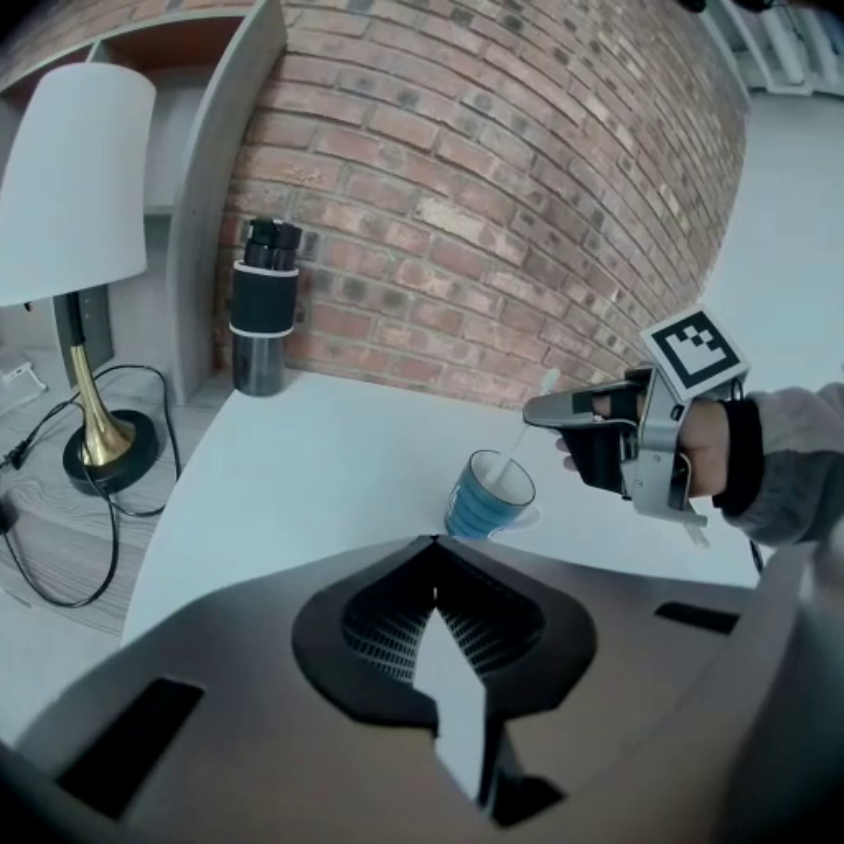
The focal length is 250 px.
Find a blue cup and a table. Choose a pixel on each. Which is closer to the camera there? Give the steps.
Blue cup: pixel (488, 500), depth ≈ 21.7 cm
Table: pixel (322, 464), depth ≈ 29.8 cm
Depths: 21.7 < 29.8
Answer: blue cup
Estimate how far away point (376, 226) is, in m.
0.34
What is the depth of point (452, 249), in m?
0.40
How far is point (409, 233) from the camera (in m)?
0.36
